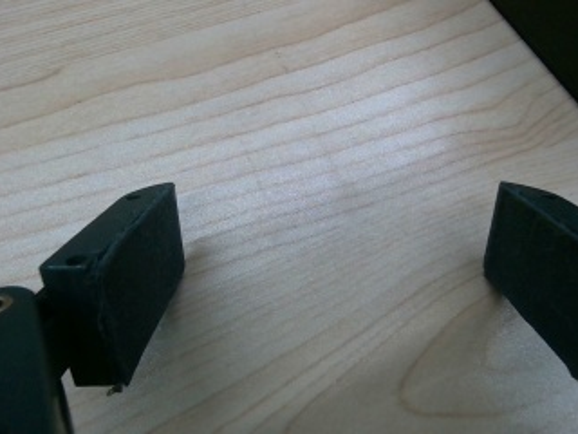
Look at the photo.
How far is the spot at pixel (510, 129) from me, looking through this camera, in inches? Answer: about 4.5 in
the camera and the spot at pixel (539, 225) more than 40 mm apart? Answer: yes
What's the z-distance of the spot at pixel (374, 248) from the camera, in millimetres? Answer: about 102 mm
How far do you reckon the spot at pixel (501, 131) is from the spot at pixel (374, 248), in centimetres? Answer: about 5.6 cm
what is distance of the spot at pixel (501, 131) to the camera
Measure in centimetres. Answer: about 11.5 cm
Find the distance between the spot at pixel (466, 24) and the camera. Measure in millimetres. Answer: about 134 mm
